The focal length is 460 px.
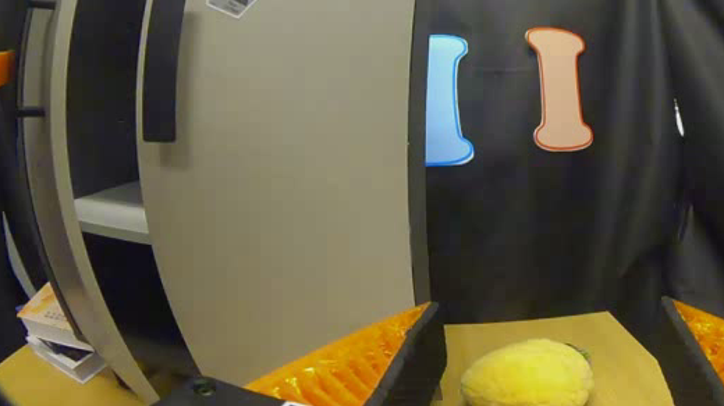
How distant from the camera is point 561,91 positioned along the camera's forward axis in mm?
867

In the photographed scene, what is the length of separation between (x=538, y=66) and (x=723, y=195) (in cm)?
52.7

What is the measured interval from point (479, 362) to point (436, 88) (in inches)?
23.50

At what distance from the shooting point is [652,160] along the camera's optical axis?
2.883ft

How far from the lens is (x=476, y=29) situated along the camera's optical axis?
0.864 m

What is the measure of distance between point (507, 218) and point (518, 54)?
411 millimetres

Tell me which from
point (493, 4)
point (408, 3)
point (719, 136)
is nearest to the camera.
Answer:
point (408, 3)

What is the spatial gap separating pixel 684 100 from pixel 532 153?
40.1 cm

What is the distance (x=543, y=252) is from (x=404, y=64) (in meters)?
0.744

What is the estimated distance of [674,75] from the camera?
81.6 centimetres

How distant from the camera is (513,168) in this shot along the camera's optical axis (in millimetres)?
909

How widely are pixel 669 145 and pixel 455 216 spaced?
21.50 inches

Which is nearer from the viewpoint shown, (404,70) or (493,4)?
(404,70)

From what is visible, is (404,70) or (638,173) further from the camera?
(638,173)

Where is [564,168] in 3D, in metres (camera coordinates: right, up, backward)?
(0.443, 0.080, -0.906)

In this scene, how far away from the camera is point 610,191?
909 mm

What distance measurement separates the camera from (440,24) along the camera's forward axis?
0.865m

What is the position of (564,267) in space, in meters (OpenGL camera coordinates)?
(0.455, -0.184, -0.959)

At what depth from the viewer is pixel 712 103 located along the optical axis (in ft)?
2.316

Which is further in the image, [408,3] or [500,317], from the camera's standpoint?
[500,317]

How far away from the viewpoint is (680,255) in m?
0.871

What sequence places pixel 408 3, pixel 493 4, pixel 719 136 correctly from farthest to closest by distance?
pixel 493 4, pixel 719 136, pixel 408 3

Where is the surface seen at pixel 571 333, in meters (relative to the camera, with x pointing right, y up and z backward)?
(0.428, -0.347, -0.883)
